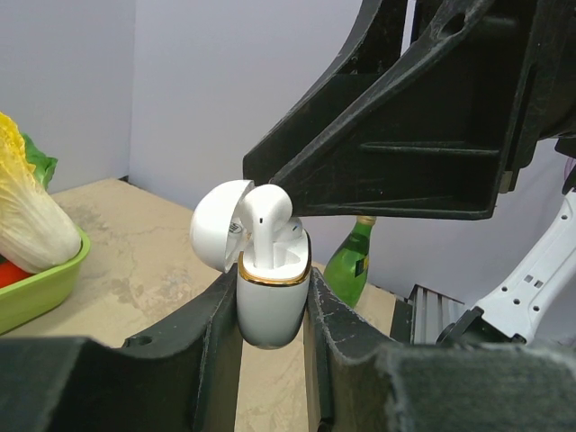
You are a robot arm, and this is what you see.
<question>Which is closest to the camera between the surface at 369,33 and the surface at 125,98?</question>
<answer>the surface at 369,33</answer>
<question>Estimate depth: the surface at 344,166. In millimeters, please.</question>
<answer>120 millimeters</answer>
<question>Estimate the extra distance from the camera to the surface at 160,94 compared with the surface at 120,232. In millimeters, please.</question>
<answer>139 millimeters</answer>
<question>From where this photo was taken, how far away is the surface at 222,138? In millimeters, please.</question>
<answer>755 millimeters</answer>
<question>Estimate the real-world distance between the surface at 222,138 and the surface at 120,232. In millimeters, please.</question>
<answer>283 millimeters</answer>
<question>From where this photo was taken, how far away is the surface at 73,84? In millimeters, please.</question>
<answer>662 millimeters</answer>
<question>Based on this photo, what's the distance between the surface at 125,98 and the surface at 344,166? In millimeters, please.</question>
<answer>820 millimeters</answer>
